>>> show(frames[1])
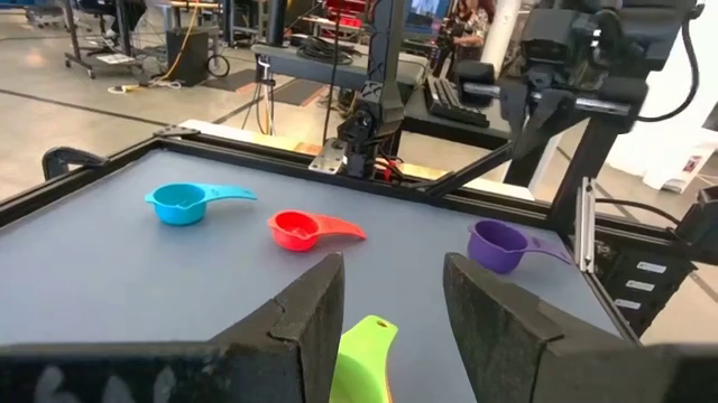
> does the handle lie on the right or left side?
left
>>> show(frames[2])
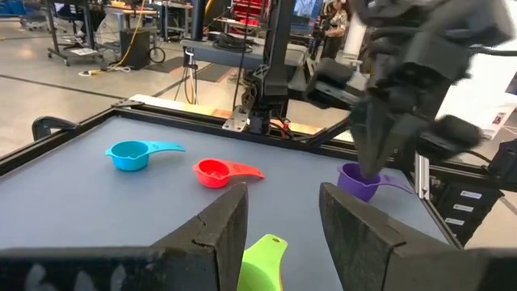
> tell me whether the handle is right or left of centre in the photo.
right
